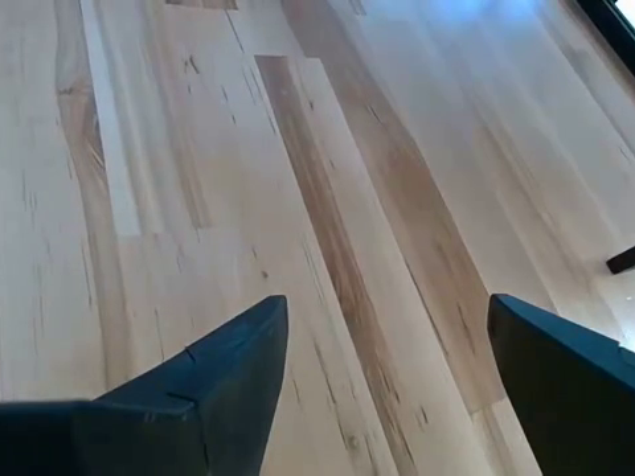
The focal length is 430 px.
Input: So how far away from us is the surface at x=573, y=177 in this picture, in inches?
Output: 12
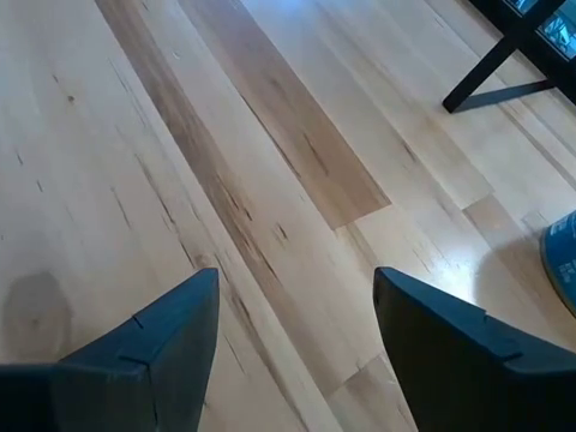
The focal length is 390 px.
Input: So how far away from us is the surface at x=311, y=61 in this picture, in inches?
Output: 9
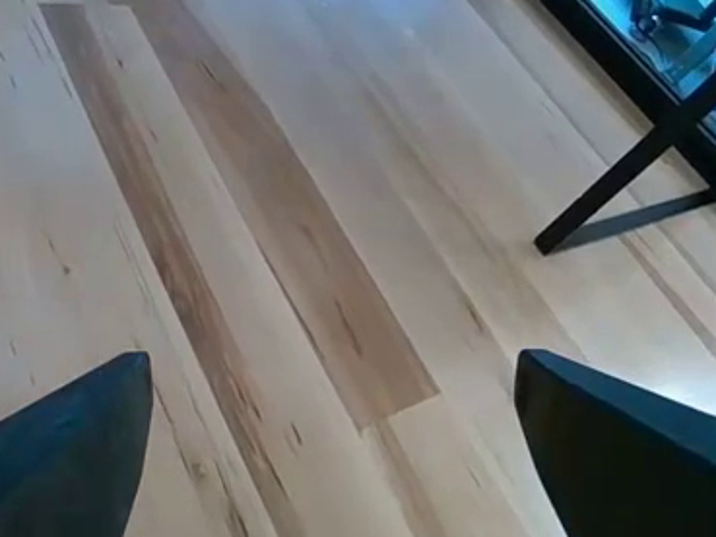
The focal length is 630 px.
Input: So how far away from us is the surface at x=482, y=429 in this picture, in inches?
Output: 10
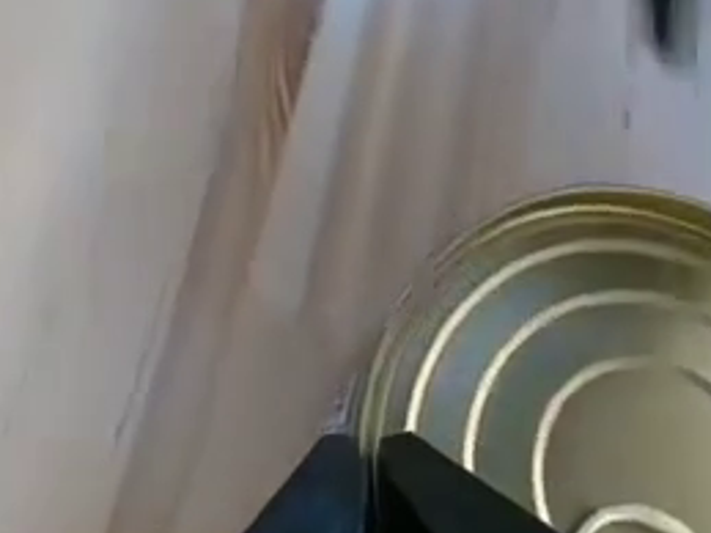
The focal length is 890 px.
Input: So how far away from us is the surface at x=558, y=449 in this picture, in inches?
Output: 5
